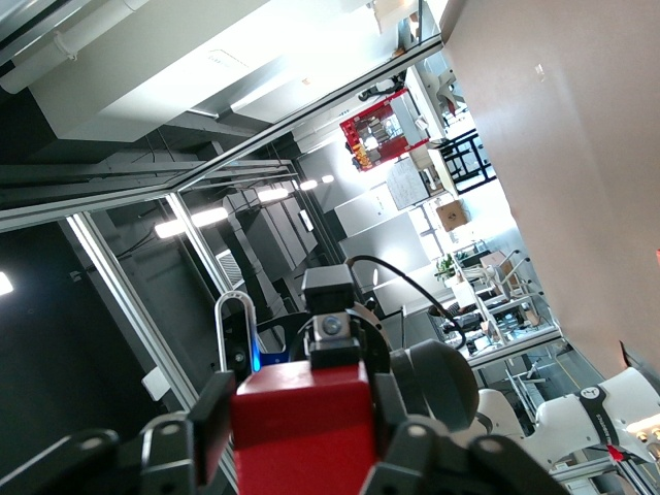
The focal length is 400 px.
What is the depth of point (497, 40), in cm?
89.2
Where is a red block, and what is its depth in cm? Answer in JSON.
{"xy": [301, 420], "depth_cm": 13.8}
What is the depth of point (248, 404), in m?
0.138
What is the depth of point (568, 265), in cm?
108.9
